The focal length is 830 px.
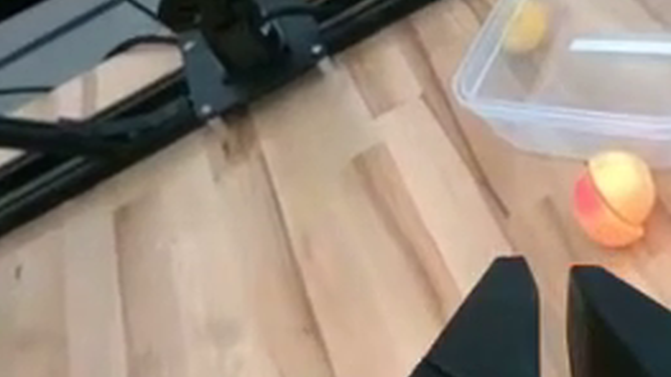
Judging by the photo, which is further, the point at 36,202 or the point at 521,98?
the point at 36,202

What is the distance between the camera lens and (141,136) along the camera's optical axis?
0.751 metres

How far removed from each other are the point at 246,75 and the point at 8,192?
246 mm

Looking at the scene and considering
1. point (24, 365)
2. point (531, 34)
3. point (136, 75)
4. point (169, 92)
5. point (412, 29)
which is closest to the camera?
point (531, 34)

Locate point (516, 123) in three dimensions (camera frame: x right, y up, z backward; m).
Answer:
(0.114, 0.041, -0.508)

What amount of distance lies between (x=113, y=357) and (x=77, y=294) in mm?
84

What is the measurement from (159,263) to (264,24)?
220 mm

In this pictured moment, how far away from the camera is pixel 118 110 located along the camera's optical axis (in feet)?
2.612

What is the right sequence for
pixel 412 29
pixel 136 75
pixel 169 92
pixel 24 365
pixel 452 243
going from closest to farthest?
pixel 452 243
pixel 24 365
pixel 412 29
pixel 169 92
pixel 136 75

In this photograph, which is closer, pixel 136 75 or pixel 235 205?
pixel 235 205

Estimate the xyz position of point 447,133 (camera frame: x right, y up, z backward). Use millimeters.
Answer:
(86, 42, -620)

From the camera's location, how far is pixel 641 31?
1.963 ft

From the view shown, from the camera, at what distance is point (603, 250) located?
49.7cm

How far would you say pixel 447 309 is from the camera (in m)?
0.522

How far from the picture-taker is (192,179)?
71.5cm

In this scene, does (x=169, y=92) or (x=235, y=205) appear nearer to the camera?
(x=235, y=205)

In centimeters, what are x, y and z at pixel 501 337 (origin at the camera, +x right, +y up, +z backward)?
(1.6, -1.5, -8.0)

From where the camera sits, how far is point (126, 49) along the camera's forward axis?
2.949 feet

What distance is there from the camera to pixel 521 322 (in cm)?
8.4

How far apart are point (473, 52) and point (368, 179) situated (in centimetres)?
13.0

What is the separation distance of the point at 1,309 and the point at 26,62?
1.961 meters

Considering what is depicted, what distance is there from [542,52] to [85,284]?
1.315ft

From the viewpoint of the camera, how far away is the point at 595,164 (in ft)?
1.589
